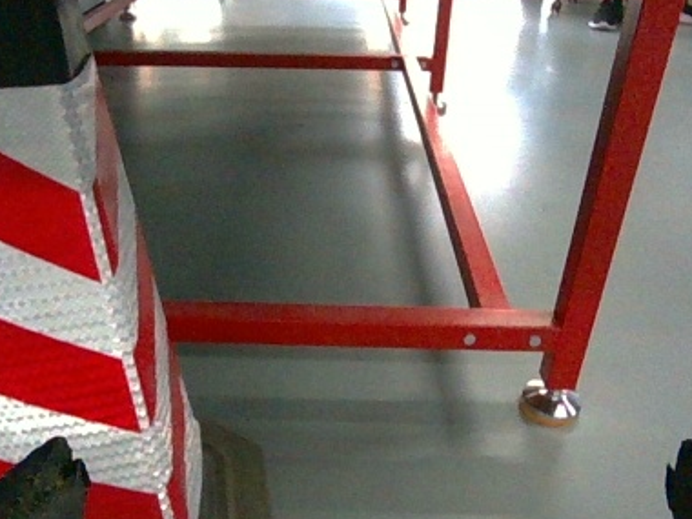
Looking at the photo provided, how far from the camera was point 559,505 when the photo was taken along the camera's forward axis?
2.770 ft

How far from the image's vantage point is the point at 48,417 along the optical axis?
0.54 meters

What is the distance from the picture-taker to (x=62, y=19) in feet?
1.52

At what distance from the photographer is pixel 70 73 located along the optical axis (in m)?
0.47

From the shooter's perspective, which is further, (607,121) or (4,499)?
(607,121)

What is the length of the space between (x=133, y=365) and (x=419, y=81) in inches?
58.64

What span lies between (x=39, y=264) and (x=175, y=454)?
0.742ft

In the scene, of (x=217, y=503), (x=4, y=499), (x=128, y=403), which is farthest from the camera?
(x=217, y=503)

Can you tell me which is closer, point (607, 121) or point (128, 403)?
point (128, 403)

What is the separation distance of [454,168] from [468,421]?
54.6cm

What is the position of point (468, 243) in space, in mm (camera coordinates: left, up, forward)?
(-181, 23, 1098)

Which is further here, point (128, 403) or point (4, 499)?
point (128, 403)

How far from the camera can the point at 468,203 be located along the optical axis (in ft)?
4.02

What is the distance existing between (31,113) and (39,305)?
0.14 m

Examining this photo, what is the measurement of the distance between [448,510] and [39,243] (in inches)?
21.96

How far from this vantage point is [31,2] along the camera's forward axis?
1.459ft

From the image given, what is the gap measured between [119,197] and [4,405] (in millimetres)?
180

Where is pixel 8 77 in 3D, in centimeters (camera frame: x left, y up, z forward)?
(21.4, 11.5, 45.4)

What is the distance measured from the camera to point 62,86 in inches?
18.37

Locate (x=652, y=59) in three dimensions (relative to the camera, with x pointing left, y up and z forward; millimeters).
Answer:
(-294, 192, 724)

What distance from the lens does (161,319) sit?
2.163 feet

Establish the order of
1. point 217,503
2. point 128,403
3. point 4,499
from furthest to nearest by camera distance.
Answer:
point 217,503 > point 128,403 > point 4,499

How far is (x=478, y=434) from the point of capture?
94.3 centimetres
